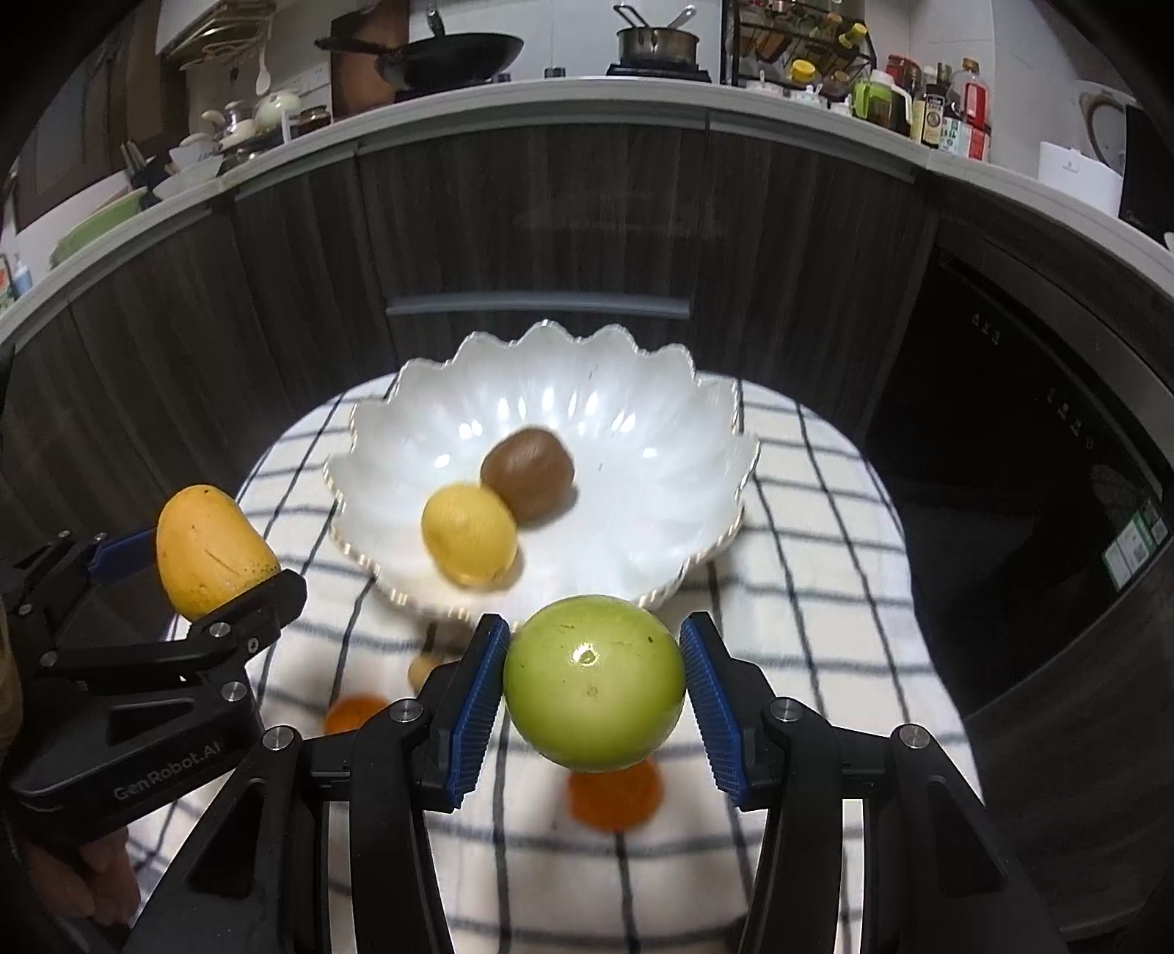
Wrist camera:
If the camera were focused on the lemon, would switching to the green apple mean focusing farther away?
no
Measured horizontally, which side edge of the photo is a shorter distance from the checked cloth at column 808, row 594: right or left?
right
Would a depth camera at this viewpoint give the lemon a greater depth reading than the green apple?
yes
